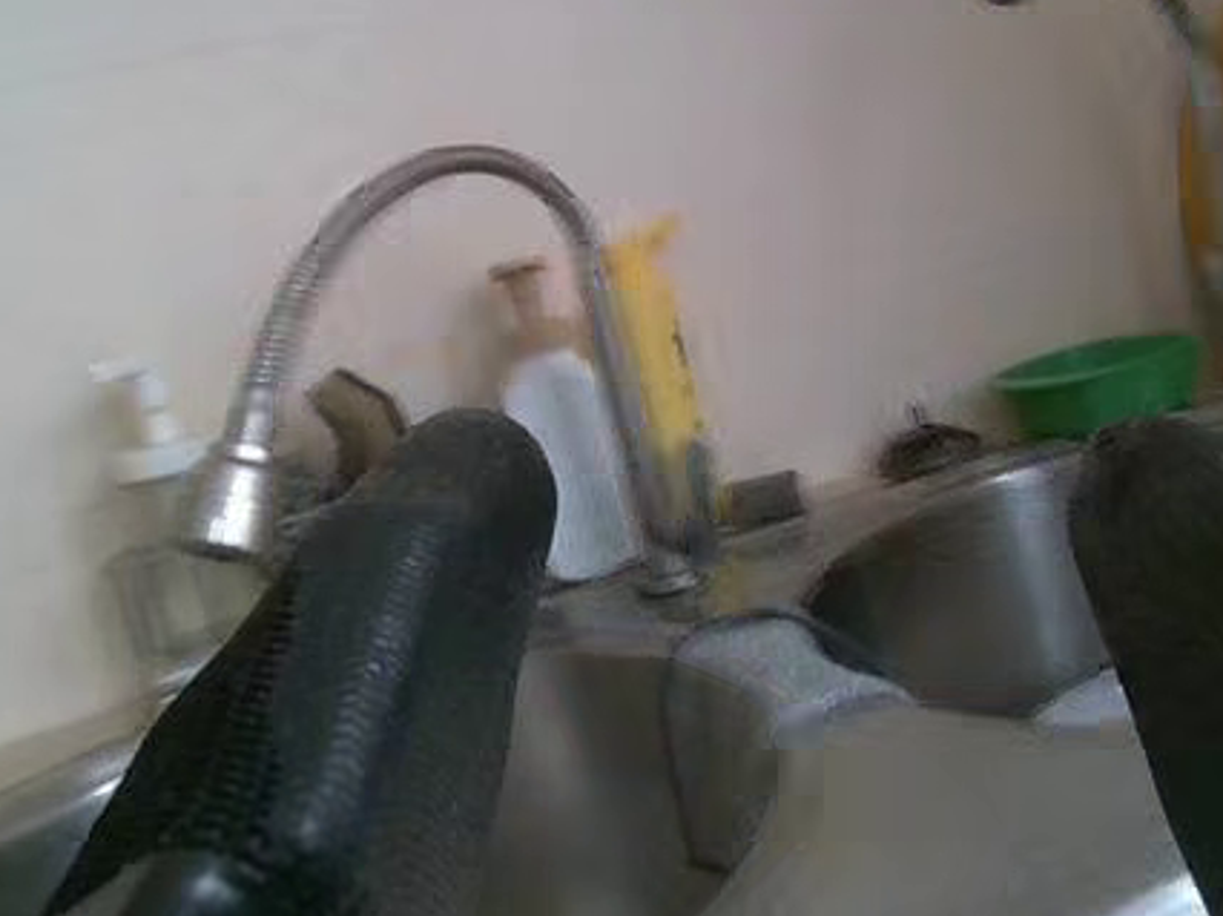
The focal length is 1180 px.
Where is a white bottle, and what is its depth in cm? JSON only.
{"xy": [549, 386], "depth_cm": 67.9}
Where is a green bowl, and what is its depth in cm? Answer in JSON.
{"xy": [1072, 391], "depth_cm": 75.9}
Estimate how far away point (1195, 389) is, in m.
0.800
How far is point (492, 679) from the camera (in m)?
0.082
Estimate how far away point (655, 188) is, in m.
0.777
